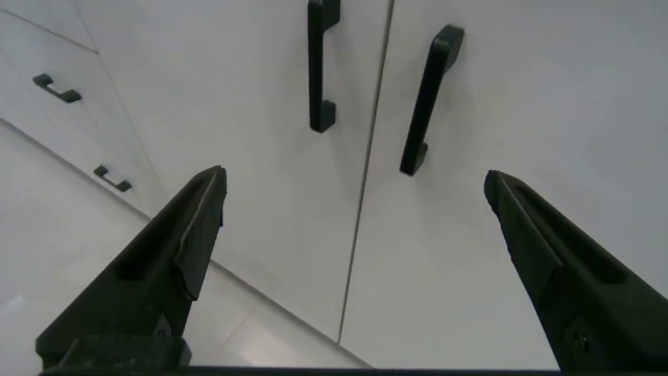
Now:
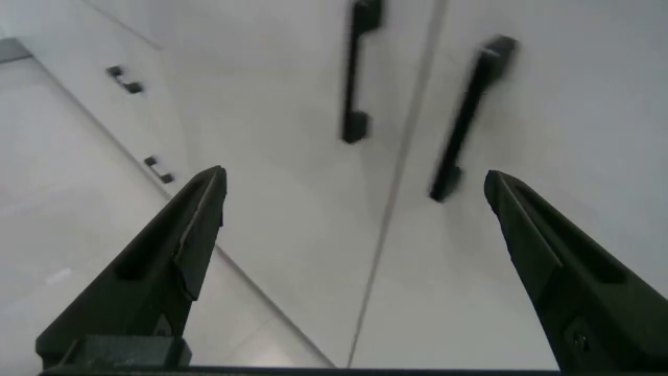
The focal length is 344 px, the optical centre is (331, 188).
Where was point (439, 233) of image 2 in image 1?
[412, 202]
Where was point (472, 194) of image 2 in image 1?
[439, 166]
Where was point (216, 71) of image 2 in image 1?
[169, 73]
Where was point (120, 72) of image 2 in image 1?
[51, 80]
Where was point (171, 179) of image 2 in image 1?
[128, 186]
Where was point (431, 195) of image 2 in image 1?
[402, 170]
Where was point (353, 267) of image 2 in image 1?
[335, 245]
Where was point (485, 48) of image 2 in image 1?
[439, 39]
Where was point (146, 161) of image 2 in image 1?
[96, 171]
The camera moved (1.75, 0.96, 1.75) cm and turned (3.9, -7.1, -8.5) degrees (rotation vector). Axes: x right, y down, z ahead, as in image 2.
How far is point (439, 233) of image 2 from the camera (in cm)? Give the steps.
Same point in image 1: (412, 202)
Lens distortion: small
With the camera's turn undone = (412, 202) rotated by (-3.9, 7.1, 8.5) degrees = (454, 242)
Disparity in x = 454 − 439 = 15 px
Pixels from centre = 454 − 331 = 123 px
Depth = (focal length × move right − pixels from centre × move ahead) ÷ disparity = (344 × 1.75 − 123 × 1.75) ÷ 15 = (602 − 215.25) ÷ 15 = 386.75 ÷ 15 = 25.8 cm
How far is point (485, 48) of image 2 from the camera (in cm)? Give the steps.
Same point in image 1: (439, 39)
Lens distortion: small
With the camera's turn undone = (439, 39) rotated by (-3.9, 7.1, 8.5) degrees = (504, 80)
Disparity in y = 80 − 48 = 32 px
Pixels from centre = 80 − 188 = -108 px
Depth = (focal length × move down − pixels from centre × move ahead) ÷ disparity = (344 × 0.96 − (-108) × 1.75) ÷ 32 = (330.24 − (-189)) ÷ 32 = 519.24 ÷ 32 = 16.2 cm
